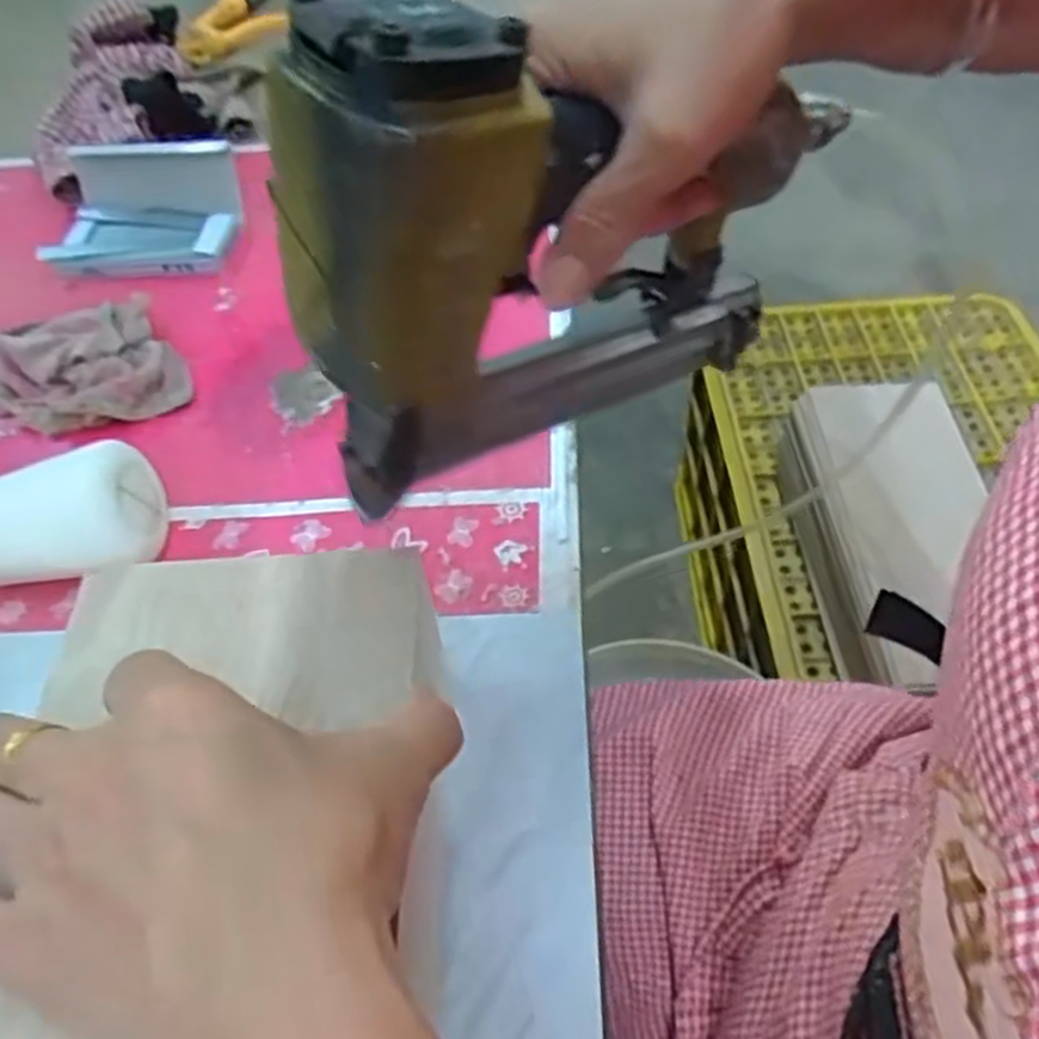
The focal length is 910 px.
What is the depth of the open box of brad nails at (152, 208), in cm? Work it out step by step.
Edges: (37, 247), (233, 241)
True size ≈ 14.3 cm
Size in the image = √((233 − 37)² + (247 − 241)²) = 196 px
Distance from the camera = focal length × true size / size in the image = 910 × 14.3 / 196 = 66.4 cm
